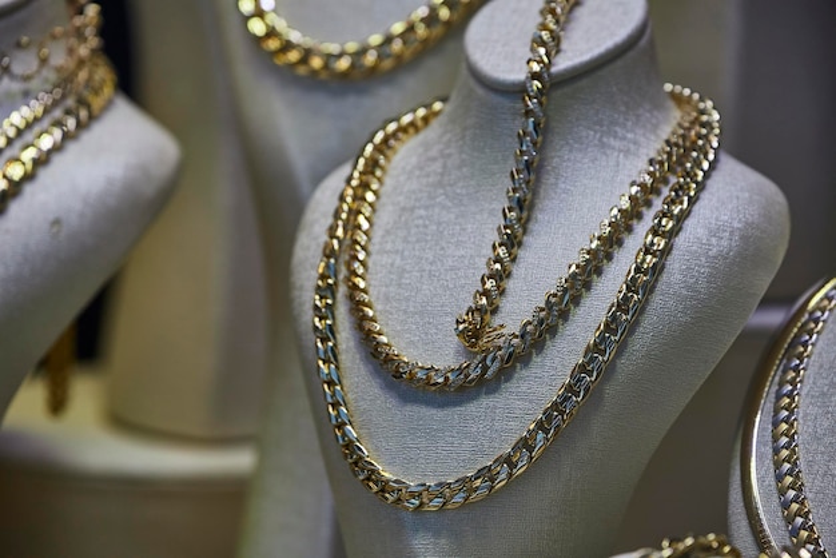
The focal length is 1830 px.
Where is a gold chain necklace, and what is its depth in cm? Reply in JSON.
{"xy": [581, 371], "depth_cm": 76.9}
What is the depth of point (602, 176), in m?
0.815
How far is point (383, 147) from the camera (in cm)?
88.4
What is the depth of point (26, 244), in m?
0.888
